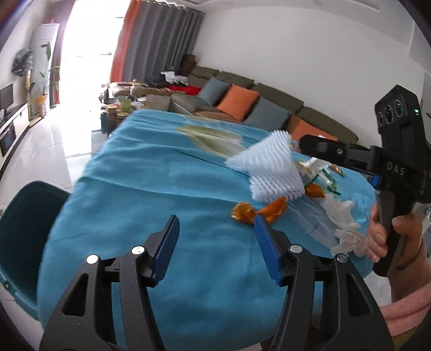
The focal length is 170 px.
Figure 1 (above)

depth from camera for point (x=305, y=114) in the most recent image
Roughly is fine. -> 1361 mm.
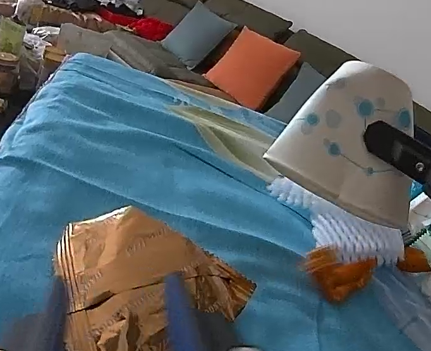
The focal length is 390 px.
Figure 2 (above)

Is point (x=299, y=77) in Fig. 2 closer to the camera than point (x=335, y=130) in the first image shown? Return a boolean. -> False
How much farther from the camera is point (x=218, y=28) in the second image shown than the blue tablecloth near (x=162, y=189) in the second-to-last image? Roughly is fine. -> 1894 mm.
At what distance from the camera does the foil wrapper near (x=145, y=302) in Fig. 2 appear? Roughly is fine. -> 111 mm.
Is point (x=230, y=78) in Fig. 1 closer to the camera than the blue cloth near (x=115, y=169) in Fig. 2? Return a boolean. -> False
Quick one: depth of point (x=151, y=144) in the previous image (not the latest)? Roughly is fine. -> 238 mm.
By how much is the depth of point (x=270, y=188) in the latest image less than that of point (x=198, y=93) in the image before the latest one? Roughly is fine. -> 1745 mm.
